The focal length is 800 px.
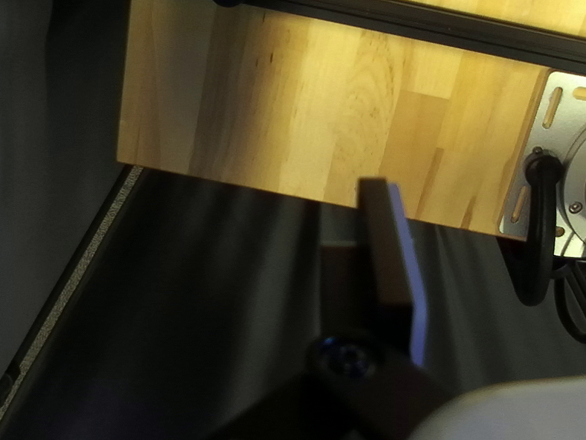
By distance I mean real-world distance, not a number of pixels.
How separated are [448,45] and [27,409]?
1.684ft

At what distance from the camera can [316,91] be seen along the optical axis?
547mm

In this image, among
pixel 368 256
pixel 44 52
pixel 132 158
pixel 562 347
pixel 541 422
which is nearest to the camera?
pixel 541 422

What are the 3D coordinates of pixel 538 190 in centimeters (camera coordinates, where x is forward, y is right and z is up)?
(54.9, 17.0, 2.1)

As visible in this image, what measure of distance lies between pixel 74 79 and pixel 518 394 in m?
0.742

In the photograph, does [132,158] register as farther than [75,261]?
No

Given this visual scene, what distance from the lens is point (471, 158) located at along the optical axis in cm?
56.3

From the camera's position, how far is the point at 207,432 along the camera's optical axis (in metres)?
0.758

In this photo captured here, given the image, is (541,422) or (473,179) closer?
(541,422)

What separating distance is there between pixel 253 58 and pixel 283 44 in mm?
23

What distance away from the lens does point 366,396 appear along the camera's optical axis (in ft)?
0.320

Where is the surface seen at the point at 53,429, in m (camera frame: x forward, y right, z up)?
(0.737, -0.222, -0.194)

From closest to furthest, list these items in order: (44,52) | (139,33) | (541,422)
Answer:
(541,422) < (139,33) < (44,52)

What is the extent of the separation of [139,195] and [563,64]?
651mm

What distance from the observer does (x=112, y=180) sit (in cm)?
98.5

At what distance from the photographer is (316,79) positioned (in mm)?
543

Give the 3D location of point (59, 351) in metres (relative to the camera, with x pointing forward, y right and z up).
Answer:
(0.815, -0.239, -0.134)

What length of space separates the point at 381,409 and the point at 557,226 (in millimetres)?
504

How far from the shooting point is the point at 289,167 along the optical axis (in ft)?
1.885

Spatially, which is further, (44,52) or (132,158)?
(44,52)

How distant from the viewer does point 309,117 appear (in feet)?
1.823

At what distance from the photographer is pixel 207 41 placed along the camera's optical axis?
0.536 meters

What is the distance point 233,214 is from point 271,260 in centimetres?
10.0
